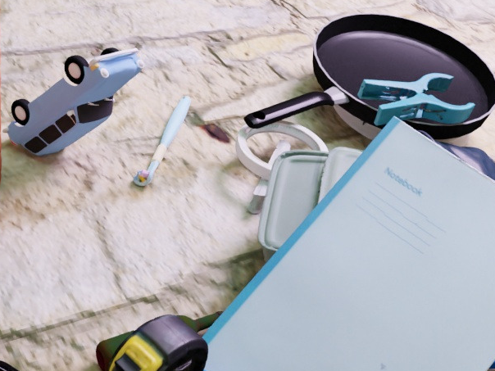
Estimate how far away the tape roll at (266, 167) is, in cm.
74.5
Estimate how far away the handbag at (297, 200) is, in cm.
64.6
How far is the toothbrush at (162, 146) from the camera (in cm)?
75.5
